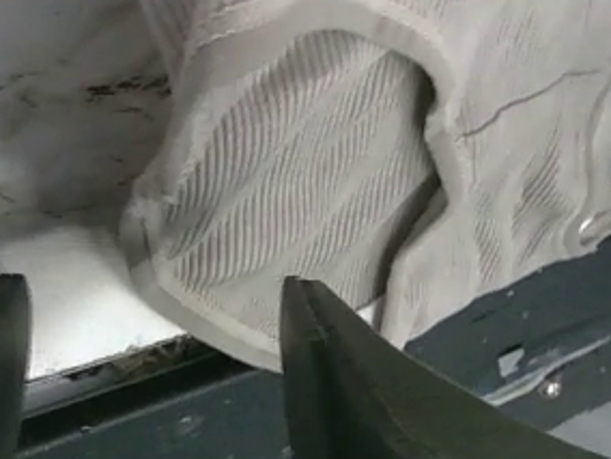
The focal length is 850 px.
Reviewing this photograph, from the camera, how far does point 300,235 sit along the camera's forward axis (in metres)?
0.202

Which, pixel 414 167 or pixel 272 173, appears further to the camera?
pixel 414 167

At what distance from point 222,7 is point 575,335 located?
11.18 inches

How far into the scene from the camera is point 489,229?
0.264 meters

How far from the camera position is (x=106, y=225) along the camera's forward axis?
158mm

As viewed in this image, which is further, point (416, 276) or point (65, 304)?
point (416, 276)

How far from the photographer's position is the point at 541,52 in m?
0.225

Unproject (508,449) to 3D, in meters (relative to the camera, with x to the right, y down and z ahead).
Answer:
(0.017, 0.019, 0.077)

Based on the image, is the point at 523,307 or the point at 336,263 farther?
the point at 523,307

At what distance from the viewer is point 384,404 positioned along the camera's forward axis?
0.090m

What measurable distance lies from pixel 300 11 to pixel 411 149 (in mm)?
70

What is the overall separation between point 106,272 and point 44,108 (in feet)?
0.141

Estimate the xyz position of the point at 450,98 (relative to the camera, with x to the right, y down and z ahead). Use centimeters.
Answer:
(3.4, -3.2, 20.8)

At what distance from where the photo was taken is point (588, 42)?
0.779 ft

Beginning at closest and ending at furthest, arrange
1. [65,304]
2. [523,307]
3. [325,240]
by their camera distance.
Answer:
1. [65,304]
2. [325,240]
3. [523,307]

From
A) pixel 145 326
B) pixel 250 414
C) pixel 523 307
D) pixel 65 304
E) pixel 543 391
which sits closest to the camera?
pixel 65 304

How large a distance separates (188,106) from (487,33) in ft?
0.306

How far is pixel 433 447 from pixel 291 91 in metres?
0.105

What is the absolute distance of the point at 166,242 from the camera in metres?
0.171

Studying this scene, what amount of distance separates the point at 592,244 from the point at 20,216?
234 millimetres

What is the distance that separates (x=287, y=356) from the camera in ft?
0.444

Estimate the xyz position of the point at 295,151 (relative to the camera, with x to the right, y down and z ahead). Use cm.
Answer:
(-0.2, -1.7, 18.2)

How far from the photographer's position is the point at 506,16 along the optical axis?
0.670ft
